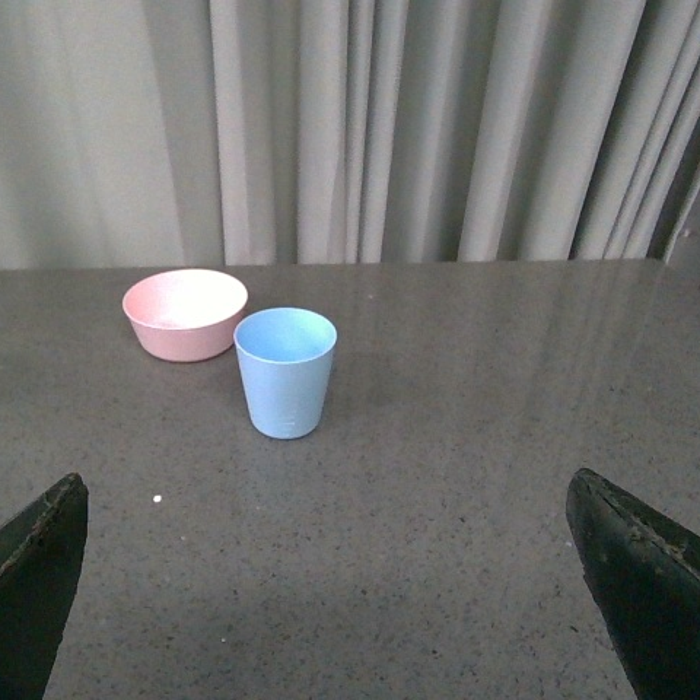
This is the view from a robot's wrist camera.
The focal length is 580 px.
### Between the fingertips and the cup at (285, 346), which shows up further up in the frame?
The cup at (285, 346)

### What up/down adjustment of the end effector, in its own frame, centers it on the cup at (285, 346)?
Down 6.3 inches

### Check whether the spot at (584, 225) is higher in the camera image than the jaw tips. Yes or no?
Yes

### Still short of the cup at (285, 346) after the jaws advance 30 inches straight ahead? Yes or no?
No

